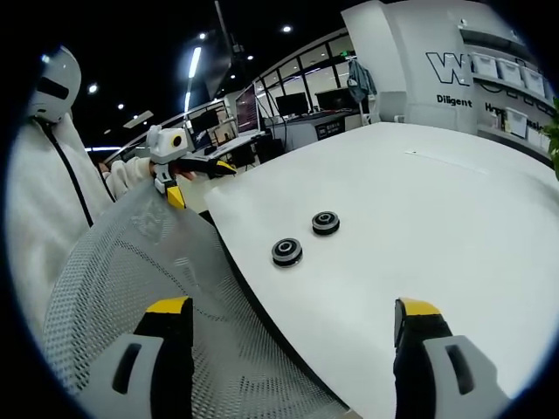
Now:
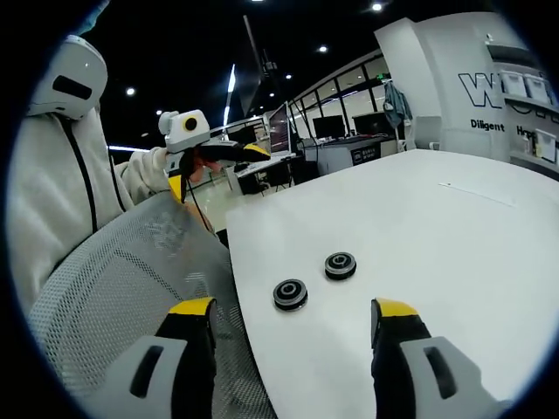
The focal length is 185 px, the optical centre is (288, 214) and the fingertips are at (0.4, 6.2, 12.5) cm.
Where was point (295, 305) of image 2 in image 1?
[292, 260]
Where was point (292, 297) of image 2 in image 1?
[288, 253]
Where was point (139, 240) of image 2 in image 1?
[133, 230]
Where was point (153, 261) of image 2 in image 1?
[147, 248]
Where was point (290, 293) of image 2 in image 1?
[287, 250]
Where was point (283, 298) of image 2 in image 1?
[281, 254]
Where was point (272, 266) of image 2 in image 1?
[262, 231]
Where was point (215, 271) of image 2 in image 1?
[204, 249]
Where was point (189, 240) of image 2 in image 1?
[177, 224]
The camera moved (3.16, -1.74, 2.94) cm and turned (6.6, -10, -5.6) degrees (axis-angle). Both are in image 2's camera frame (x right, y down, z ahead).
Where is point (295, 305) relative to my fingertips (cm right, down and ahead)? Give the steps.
Match in image 1: (292, 260)
Lens distortion: small
Without the rotation = (292, 260) rotated by (-6.6, 10, 5.6) degrees = (320, 286)
Parallax in x = 320 - 295 = 25 px
Pixels from centre = 320 - 288 = 32 px
Depth = (focal length * move right - pixels from centre * move ahead) / parallax = (185 * 3.16 - 32 * 2.94) / 25 = (584.6 - 94.08) / 25 = 490.52 / 25 = 19.6 cm
Right of the camera: about 0.8 cm
Down from the camera: about 10.5 cm
Offset = (right, down, depth) - fingertips = (0.8, 10.5, 19.6) - (0.4, 6.2, 12.5) = (0.4, 4.3, 7.1) cm
Would the fingertips close on that exact spot? no
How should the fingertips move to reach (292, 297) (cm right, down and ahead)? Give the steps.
Match in image 1: (288, 253)
Lens distortion: small
Without the rotation = (288, 253) rotated by (-6.6, 10, 5.6) degrees = (316, 278)
Parallax in x = 316 - 292 = 24 px
Pixels from centre = 316 - 288 = 28 px
Depth = (focal length * move right - pixels from centre * move ahead) / parallax = (185 * 3.16 - 28 * 2.94) / 24 = (584.6 - 82.32) / 24 = 502.28 / 24 = 20.9 cm
Right of the camera: about 0.4 cm
Down from the camera: about 10.1 cm
Offset = (right, down, depth) - fingertips = (0.4, 10.1, 20.9) - (0.4, 6.2, 12.5) = (0.0, 3.9, 8.4) cm
Would the fingertips close on that exact spot? no
